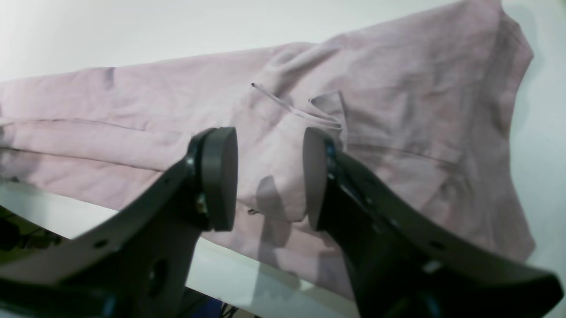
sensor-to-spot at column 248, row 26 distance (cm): 23.8
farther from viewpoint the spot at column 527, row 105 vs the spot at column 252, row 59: spot at column 252, row 59
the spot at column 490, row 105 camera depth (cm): 16.9
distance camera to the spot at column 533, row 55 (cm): 16.7
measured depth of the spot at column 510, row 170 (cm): 16.4
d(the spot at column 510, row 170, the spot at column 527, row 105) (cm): 4.7
